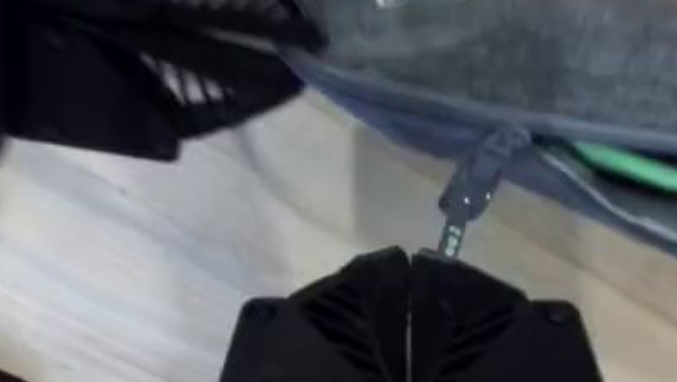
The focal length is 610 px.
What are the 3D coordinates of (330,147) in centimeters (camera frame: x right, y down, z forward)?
(-0.4, -2.2, 32.0)

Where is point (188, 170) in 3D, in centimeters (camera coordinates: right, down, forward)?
(-7.7, -1.0, 33.3)

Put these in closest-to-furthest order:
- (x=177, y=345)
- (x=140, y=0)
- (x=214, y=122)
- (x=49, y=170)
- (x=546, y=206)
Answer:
(x=140, y=0)
(x=214, y=122)
(x=546, y=206)
(x=49, y=170)
(x=177, y=345)

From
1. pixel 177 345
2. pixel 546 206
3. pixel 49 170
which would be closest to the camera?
pixel 546 206

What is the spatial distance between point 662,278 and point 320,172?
20.0 cm

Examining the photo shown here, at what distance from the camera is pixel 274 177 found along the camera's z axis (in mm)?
329

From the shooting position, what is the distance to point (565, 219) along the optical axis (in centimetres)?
32.0

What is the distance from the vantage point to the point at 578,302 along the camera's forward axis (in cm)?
33.7

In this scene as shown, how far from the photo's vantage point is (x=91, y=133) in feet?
0.704

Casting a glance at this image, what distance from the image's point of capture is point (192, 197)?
0.338m

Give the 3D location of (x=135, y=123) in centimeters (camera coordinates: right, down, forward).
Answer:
(-6.7, -2.2, 21.6)

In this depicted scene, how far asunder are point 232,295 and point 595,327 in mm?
211

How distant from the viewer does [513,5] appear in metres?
0.224

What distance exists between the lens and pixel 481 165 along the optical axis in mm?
217

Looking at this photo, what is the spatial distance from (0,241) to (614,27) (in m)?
0.331

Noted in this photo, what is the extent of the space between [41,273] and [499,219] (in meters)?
0.259

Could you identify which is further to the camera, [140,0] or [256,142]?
[256,142]

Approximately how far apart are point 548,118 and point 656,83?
0.145 ft

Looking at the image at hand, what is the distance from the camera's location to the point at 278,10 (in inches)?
8.83

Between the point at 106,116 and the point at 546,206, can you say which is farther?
the point at 546,206

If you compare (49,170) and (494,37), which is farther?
(49,170)

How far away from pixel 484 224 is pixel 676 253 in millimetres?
109

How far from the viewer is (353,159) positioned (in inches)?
12.62
